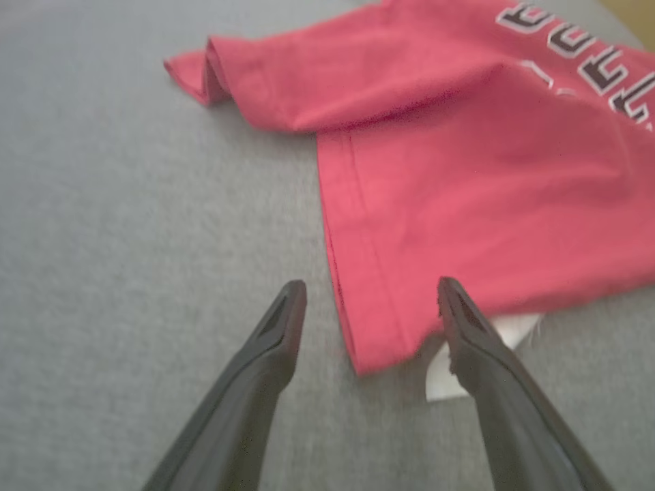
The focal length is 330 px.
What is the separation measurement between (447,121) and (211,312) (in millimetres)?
138

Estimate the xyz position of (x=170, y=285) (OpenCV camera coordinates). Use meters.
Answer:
(-0.056, 0.015, 0.127)

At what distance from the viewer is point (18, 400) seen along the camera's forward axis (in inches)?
4.20

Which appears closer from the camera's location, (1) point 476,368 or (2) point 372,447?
(1) point 476,368

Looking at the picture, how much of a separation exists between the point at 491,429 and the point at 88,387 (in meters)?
0.12

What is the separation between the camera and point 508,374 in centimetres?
6.6

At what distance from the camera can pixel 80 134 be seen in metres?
0.17

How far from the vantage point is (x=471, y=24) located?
0.24 meters

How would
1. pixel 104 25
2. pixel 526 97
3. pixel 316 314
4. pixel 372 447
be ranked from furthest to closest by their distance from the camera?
pixel 104 25 → pixel 526 97 → pixel 316 314 → pixel 372 447

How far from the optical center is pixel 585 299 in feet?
0.41

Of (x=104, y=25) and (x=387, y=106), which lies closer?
(x=387, y=106)

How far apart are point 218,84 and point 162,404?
148 millimetres

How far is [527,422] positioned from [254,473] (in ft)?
0.18

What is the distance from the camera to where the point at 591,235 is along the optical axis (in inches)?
5.55

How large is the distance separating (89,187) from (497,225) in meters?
0.18

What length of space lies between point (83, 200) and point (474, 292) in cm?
16.3

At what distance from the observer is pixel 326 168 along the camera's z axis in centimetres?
16.0

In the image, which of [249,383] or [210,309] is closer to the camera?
[249,383]

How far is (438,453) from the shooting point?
101 mm

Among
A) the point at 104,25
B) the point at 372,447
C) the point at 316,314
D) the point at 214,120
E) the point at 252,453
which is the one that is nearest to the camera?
the point at 252,453

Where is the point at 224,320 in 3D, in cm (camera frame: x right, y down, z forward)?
(-3.6, 2.6, 12.1)

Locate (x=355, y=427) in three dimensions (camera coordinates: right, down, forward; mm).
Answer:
(9, 59, 104)

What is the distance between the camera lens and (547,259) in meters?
0.13
